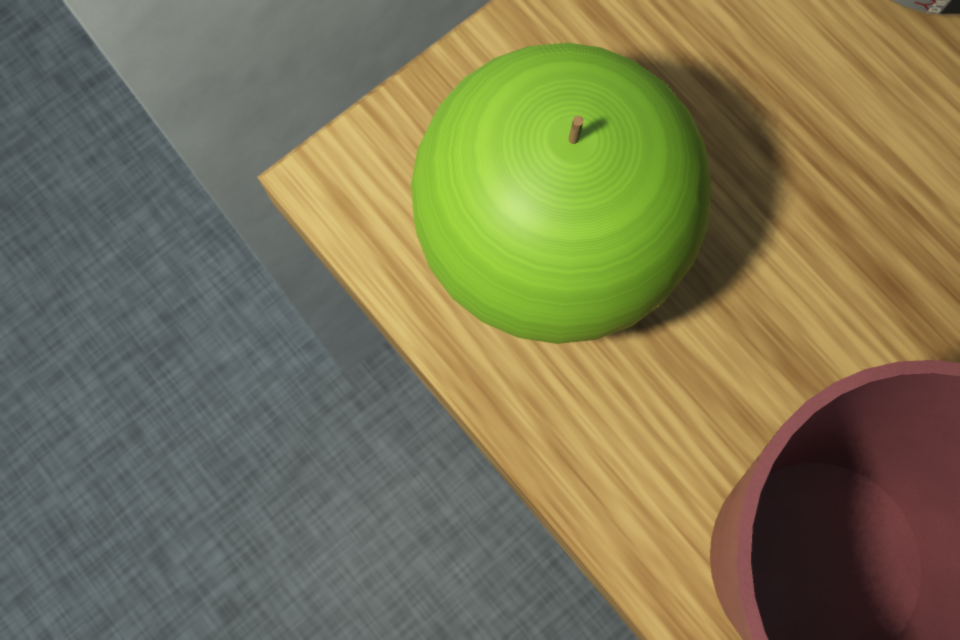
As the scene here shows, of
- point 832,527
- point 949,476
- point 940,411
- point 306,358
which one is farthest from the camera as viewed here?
point 306,358

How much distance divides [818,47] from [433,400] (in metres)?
0.834

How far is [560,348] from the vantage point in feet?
0.955

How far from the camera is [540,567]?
106.9cm

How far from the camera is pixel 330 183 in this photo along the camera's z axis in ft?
0.993

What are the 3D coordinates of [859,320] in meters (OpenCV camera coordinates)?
(0.117, 0.000, 0.294)

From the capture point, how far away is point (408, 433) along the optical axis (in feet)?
3.616

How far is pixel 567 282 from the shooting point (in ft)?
0.758

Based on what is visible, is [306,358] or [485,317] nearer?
[485,317]

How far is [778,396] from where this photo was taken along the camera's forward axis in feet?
0.946

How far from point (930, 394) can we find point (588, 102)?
106 millimetres

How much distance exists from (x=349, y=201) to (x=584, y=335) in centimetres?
9.5

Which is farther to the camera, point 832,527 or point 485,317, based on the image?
point 832,527

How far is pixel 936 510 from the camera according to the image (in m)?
0.262

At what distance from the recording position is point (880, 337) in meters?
0.293

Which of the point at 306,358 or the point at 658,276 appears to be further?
the point at 306,358

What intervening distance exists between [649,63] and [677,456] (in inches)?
5.07

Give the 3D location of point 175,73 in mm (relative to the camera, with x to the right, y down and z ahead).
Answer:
(-137, -111, 429)

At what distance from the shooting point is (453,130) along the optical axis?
9.35 inches

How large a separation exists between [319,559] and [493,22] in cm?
85.8

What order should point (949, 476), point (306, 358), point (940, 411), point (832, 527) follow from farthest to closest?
point (306, 358) → point (832, 527) → point (949, 476) → point (940, 411)

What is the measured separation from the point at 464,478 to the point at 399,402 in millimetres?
116

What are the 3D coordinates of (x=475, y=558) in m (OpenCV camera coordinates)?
(-0.005, 0.268, 1.070)
